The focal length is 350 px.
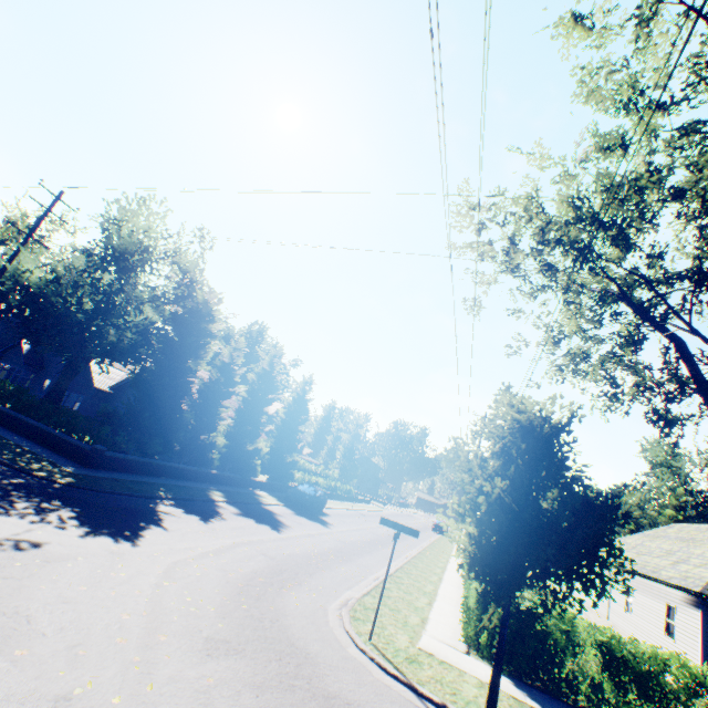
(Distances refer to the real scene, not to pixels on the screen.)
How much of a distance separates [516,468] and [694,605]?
17036 millimetres

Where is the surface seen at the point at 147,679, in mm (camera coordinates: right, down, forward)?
(-2693, 4253, 4621)

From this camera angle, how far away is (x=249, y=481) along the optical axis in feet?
84.6

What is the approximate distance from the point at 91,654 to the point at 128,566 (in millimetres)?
3142

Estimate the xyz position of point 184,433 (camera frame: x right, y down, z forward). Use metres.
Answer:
(-9.42, 4.39, 19.64)

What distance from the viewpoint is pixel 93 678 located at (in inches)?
171

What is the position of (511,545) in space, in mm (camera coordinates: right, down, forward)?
(3190, 3884, 7164)

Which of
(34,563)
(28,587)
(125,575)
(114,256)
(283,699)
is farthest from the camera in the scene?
(114,256)

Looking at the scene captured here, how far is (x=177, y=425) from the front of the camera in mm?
19562

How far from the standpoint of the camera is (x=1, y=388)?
61.8ft

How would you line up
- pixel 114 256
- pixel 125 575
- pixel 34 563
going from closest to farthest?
pixel 34 563, pixel 125 575, pixel 114 256

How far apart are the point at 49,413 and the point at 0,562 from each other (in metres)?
14.3

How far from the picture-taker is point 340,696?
5.66m

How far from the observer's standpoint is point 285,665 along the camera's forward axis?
598 cm

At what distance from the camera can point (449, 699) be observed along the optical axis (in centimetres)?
654

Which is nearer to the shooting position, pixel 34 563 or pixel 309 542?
pixel 34 563

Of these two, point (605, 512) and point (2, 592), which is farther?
point (605, 512)

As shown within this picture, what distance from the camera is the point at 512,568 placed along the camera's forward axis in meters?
6.71

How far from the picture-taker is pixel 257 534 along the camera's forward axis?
13.9 metres

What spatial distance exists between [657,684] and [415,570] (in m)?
10.5

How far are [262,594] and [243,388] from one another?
17077mm

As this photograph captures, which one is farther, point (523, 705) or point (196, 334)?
point (196, 334)

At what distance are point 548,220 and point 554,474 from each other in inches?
448
